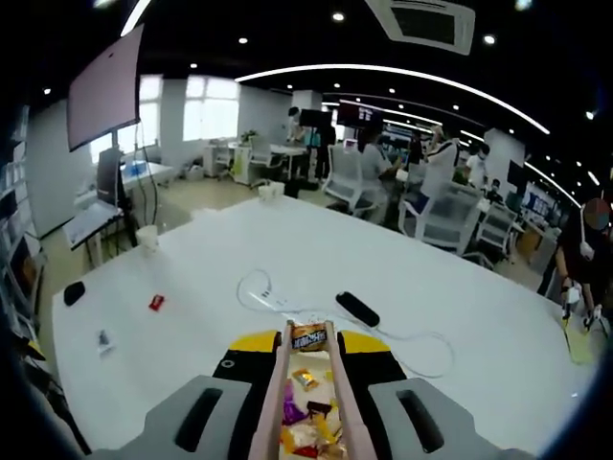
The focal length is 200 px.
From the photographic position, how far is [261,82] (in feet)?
15.150

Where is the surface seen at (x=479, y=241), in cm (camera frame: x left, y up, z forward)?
(-216.2, -5.3, 192.3)

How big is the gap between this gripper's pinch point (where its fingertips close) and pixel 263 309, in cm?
32.3

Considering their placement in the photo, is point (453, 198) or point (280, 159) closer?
point (453, 198)

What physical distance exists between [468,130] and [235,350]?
6.637 m

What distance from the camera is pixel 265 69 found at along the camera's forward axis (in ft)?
11.813

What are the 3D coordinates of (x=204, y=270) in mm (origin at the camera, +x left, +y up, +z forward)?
(284, -92, 492)

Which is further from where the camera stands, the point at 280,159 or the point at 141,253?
the point at 280,159

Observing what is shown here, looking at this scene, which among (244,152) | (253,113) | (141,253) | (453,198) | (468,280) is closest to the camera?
(141,253)

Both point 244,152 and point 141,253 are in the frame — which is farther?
point 244,152

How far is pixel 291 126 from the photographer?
4.101 metres

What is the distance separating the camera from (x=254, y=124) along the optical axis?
17.079 ft

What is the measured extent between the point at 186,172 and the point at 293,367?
495.4 centimetres

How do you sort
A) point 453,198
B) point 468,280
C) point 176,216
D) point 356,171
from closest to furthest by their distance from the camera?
1. point 468,280
2. point 453,198
3. point 356,171
4. point 176,216

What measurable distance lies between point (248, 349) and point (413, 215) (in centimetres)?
157.6

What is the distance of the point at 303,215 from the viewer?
0.886 metres

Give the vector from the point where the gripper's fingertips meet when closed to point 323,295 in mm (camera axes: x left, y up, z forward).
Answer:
(-21, -86, 345)

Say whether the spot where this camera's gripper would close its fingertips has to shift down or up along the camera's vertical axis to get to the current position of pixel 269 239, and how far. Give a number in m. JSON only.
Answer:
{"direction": "up", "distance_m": 0.048}

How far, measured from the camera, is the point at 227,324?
14.26 inches

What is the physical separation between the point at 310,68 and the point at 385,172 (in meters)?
3.194

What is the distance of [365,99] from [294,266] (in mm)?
6460

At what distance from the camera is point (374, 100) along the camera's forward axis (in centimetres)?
493.6

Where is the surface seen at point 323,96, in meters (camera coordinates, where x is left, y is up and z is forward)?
(-0.436, 4.553, 5.432)

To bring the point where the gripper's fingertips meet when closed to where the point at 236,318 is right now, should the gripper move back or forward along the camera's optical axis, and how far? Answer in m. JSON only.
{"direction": "forward", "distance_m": 0.252}

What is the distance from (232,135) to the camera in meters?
4.821

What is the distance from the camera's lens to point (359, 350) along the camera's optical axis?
3.11 inches

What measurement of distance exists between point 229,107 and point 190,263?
5.589 meters
